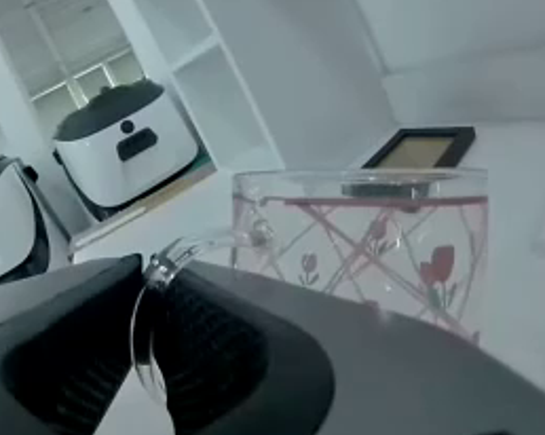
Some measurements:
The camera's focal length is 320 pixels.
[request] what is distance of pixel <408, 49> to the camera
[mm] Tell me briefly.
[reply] Looks like 448 millimetres.
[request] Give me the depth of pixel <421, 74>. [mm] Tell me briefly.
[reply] Estimated at 454 millimetres.
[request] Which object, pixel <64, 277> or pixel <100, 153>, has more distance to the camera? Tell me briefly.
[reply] Pixel <100, 153>, by depth.
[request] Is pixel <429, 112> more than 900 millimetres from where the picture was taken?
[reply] no
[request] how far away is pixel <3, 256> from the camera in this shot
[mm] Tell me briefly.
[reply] 914 millimetres from the camera.
